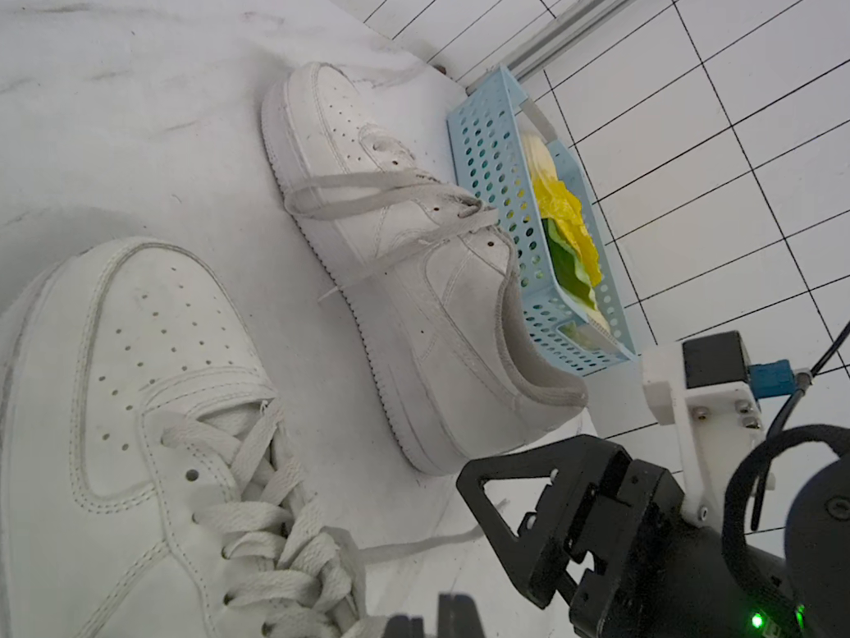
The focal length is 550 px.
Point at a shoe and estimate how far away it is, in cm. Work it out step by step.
Pixel: (412, 248)
Endpoints: (342, 292), (496, 213)
Size in the image = √((496 - 342)² + (292 - 213)²) = 173 px
Actual size ≈ 10.3 cm
Distance = focal length · actual size / size in the image = 550 · 10.3 / 173 = 32.7 cm
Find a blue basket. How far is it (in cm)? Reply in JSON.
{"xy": [483, 128], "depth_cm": 56.9}
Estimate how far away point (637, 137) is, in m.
0.668
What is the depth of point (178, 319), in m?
0.199
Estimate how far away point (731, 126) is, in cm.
61.3
